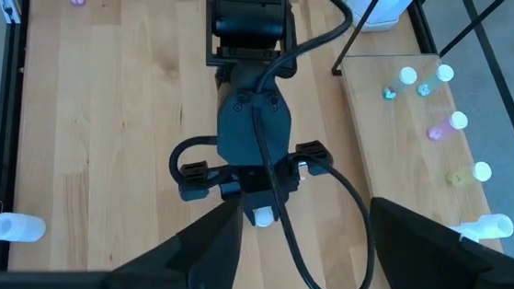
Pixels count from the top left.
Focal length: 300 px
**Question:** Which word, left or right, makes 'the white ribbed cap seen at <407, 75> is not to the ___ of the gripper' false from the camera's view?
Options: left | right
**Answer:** right

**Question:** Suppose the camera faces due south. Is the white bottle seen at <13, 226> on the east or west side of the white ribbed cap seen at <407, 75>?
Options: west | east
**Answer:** east

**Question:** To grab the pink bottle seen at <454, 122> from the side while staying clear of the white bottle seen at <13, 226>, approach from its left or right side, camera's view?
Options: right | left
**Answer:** right

